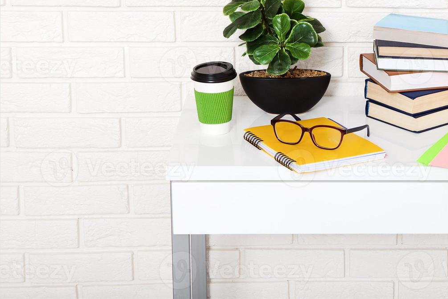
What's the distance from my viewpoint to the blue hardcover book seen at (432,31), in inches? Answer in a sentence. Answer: Relative to the camera, the blue hardcover book seen at (432,31) sits at a depth of 49.0 inches.
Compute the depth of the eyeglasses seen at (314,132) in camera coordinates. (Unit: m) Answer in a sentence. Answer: The camera is separated from the eyeglasses seen at (314,132) by 1.167 meters.
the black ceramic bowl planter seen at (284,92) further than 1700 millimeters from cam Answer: No.
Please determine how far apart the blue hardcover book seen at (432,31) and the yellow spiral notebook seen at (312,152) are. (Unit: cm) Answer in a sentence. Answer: The straight-line distance between the blue hardcover book seen at (432,31) and the yellow spiral notebook seen at (312,152) is 30.3 centimeters.
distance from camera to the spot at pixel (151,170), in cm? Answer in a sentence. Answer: Looking through the camera, the spot at pixel (151,170) is about 145.1 centimeters away.
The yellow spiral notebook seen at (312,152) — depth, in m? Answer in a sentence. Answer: Relative to the camera, the yellow spiral notebook seen at (312,152) sits at a depth of 1.091 meters.
